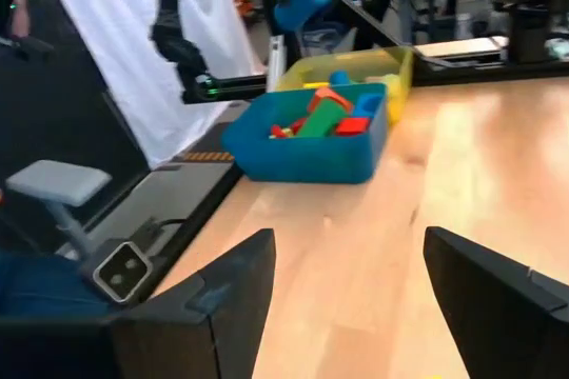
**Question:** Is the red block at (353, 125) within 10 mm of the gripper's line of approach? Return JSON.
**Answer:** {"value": false}

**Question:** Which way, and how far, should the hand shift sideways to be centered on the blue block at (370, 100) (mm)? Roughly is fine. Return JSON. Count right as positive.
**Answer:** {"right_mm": 58}

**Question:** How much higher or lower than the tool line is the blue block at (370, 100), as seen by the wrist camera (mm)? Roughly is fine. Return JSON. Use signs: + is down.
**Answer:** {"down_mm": -13}

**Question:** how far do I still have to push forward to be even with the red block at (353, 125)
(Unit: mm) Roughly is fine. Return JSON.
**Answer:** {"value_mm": 270}

